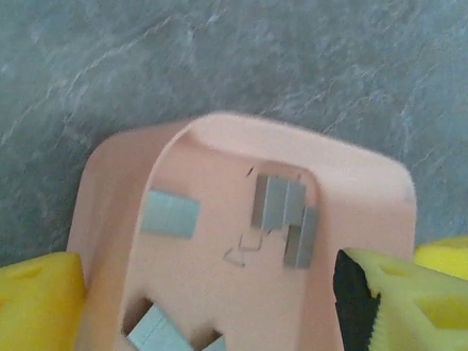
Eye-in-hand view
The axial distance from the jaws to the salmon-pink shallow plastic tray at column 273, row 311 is 5.2 centimetres.
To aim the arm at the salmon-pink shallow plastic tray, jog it 2.7 centimetres to the right and 7.7 centimetres down.
